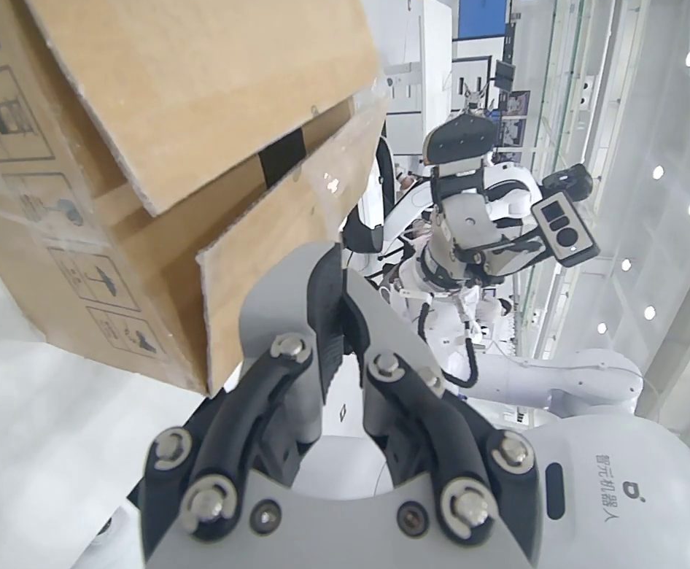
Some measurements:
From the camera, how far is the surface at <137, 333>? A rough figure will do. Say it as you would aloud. Eighteen centimetres.
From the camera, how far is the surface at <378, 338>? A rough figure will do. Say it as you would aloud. Ten centimetres.
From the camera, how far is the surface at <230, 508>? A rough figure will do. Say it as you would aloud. Six centimetres.
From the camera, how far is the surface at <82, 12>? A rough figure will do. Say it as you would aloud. Eleven centimetres.
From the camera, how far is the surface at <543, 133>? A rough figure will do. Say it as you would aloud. Five hundred seventy-seven centimetres.
